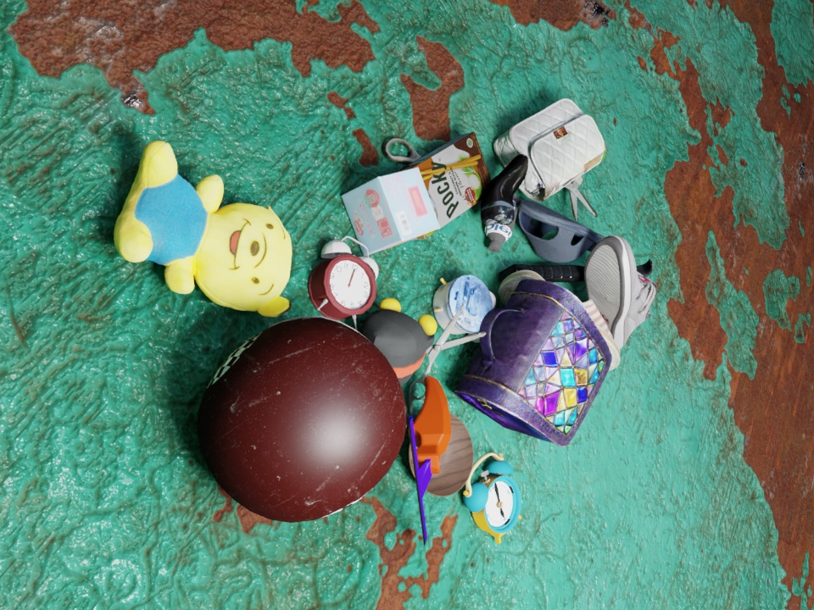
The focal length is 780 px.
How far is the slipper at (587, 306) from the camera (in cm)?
129.5
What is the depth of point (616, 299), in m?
1.28
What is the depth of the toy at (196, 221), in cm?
90.8
